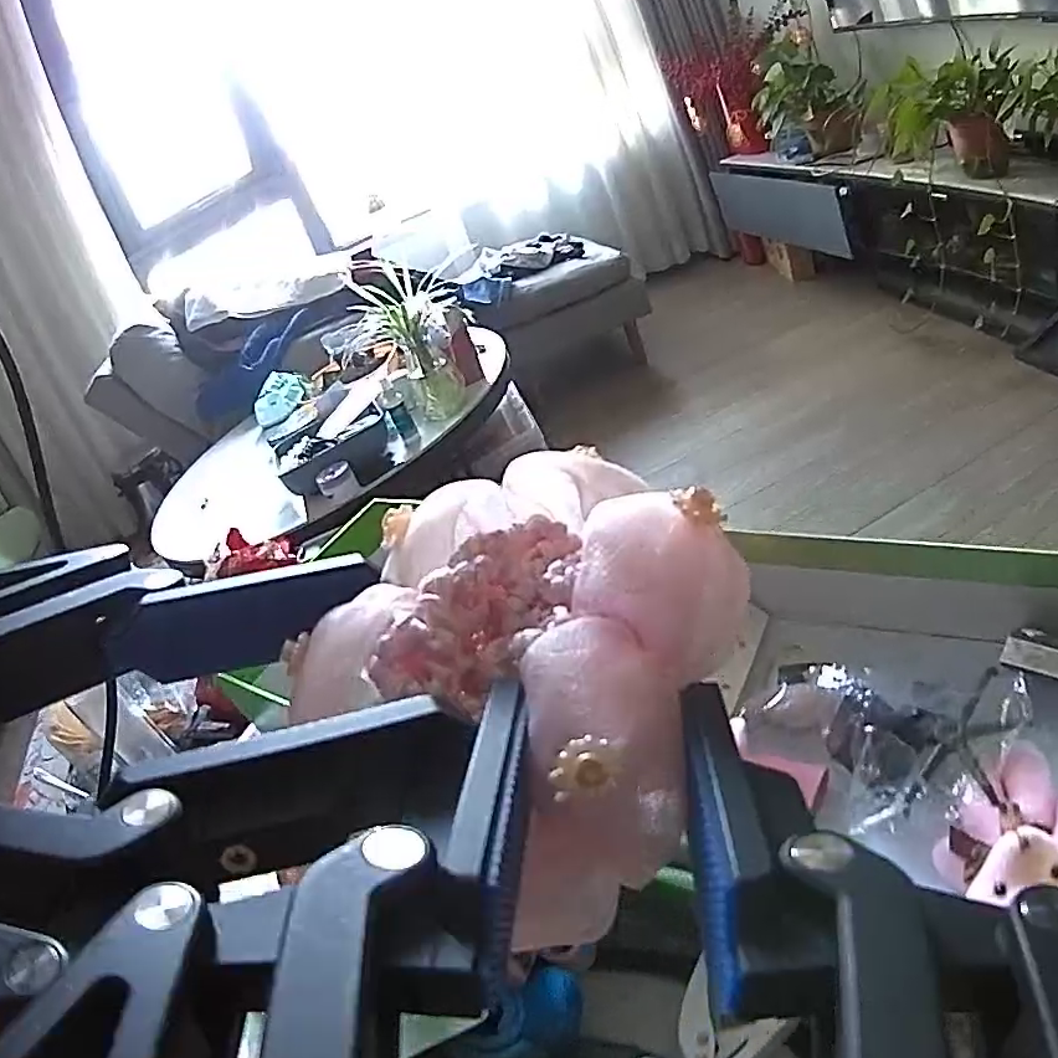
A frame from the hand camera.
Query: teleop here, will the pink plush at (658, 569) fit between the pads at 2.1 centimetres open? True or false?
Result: false
